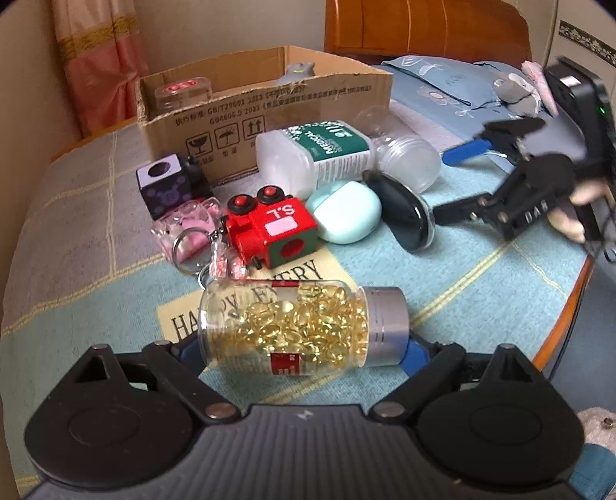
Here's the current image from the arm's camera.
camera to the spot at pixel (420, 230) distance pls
I'd estimate 0.170 m.

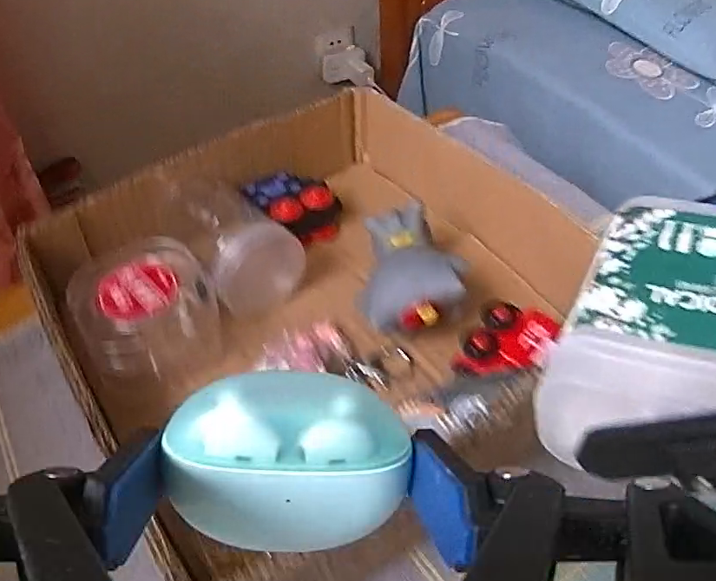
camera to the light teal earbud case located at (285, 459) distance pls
I'd estimate 0.129 m.

